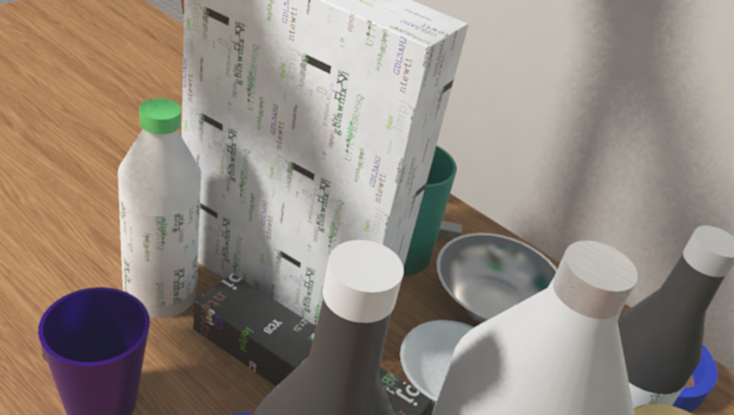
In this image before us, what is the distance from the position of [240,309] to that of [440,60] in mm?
272

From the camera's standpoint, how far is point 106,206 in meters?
0.753

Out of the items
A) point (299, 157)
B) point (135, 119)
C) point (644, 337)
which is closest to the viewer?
point (644, 337)

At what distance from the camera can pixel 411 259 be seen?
0.734m

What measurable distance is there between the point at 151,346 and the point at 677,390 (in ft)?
1.341

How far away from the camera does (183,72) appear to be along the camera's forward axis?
60.2 centimetres

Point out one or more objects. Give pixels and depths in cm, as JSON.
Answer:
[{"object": "bowl", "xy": [490, 274], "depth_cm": 76.1}, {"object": "bottle", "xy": [160, 213], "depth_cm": 58.0}]

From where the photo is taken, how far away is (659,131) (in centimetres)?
105.1

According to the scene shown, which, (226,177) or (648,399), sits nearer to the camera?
(648,399)

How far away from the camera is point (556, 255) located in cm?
125.0

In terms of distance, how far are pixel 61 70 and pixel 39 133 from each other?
5.60 inches

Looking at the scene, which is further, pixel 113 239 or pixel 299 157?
pixel 113 239

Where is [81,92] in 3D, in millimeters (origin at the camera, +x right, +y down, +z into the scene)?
(-344, -139, 907)

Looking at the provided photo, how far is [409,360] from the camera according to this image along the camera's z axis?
645 millimetres

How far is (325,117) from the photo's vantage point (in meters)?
0.541

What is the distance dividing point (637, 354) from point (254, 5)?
36.0 cm

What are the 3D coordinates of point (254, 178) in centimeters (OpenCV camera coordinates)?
(-9.2, -2.4, 61.3)

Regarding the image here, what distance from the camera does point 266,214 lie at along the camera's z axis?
626mm
